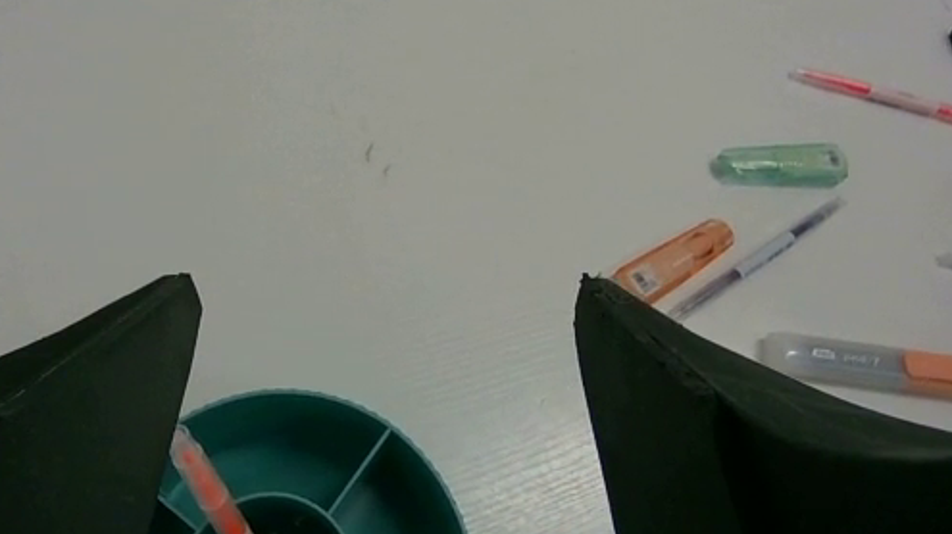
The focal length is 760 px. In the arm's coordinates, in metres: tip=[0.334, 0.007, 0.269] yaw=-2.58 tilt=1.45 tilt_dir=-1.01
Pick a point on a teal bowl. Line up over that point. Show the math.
Teal bowl: at (364, 523)
Spot straight below the gripper: (382, 505)
Error right in the image: about -0.008 m
Error up in the image: about -0.005 m
Image right, in the arm's axes = (cos(yaw), sin(yaw)) = (cos(-2.58), sin(-2.58)) = (-0.846, -0.533)
Image up, in the arm's axes = (-sin(yaw), cos(yaw)) = (0.533, -0.846)
Move = error right * image right + error up * image up = -0.008 * (-0.846, -0.533) + (-0.005) * (0.533, -0.846) = (0.004, 0.008) m
New position = tip + move = (0.334, 0.007) + (0.004, 0.008) = (0.338, 0.015) m
Distance to move = sqrt(0.004^2 + 0.008^2) = 0.009 m
Lined up before the move (within 0.02 m)? 0.009 < 0.02, so yes
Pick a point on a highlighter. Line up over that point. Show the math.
Highlighter: at (822, 360)
Spot straight below the gripper: (382, 505)
Error right in the image: about 0.244 m
Error up in the image: about 0.087 m
Image right, in the arm's axes = (cos(yaw), sin(yaw)) = (cos(-2.58), sin(-2.58)) = (-0.846, -0.533)
Image up, in the arm's axes = (-sin(yaw), cos(yaw)) = (0.533, -0.846)
Move = error right * image right + error up * image up = 0.244 * (-0.846, -0.533) + 0.087 * (0.533, -0.846) = (-0.160, -0.204) m
New position = tip + move = (0.334, 0.007) + (-0.160, -0.204) = (0.174, -0.197) m
Distance to move = sqrt((-0.160)^2 + (-0.204)^2) = 0.259 m
Lined up before the move (within 0.02 m)? 0.259 >= 0.02, so no
